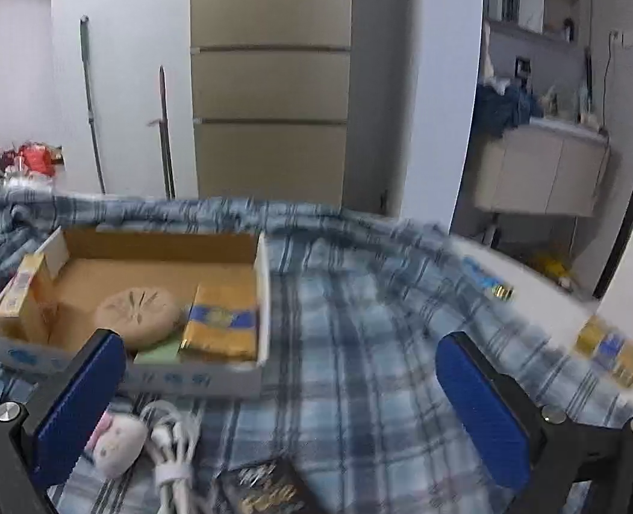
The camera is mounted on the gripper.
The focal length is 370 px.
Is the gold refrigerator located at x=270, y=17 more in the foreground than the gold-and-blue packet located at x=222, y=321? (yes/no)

no

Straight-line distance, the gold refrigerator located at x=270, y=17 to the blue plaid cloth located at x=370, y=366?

Best guess: 1088 millimeters.

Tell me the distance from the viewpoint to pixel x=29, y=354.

It's about 210 millimeters away.

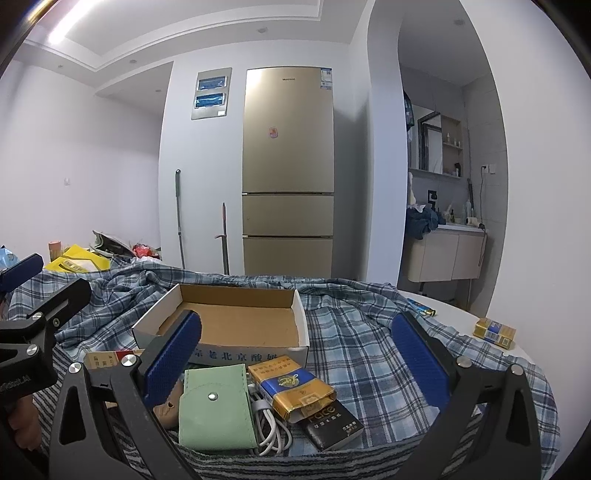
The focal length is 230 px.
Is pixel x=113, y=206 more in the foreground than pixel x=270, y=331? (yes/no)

no

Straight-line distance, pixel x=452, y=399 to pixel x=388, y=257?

Best guess: 1459 millimeters.

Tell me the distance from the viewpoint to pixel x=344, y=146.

It's about 1651 millimeters away.

